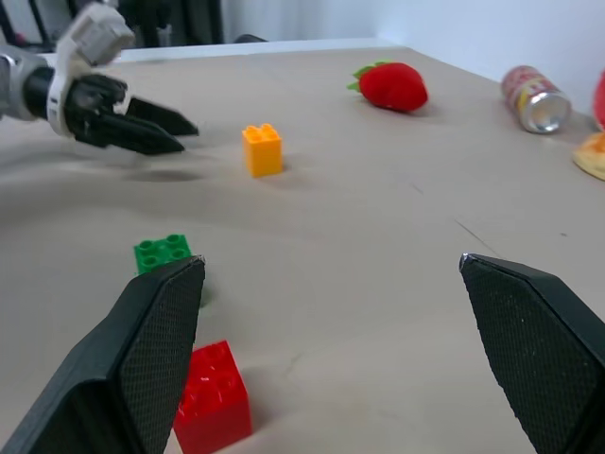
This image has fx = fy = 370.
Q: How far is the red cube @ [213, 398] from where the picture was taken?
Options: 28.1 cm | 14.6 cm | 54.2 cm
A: 14.6 cm
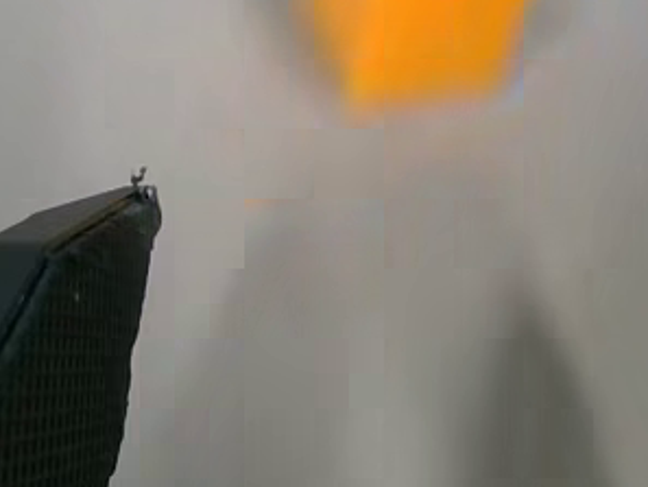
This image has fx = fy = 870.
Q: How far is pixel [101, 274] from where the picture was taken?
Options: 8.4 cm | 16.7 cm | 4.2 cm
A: 8.4 cm
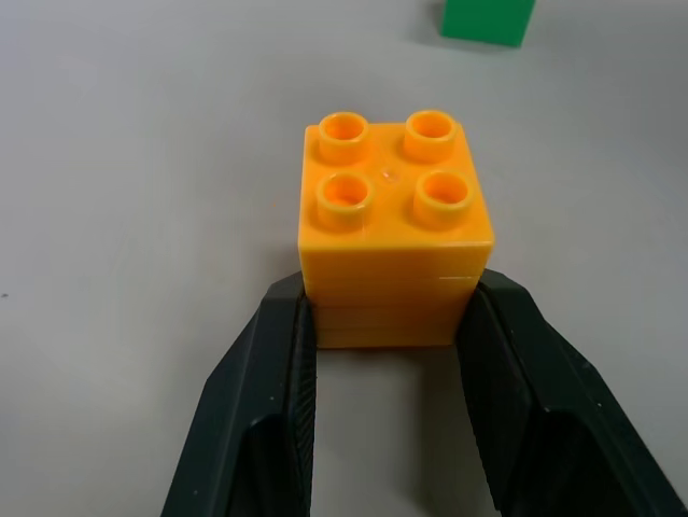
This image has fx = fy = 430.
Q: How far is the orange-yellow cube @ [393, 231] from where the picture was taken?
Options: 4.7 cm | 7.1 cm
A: 7.1 cm
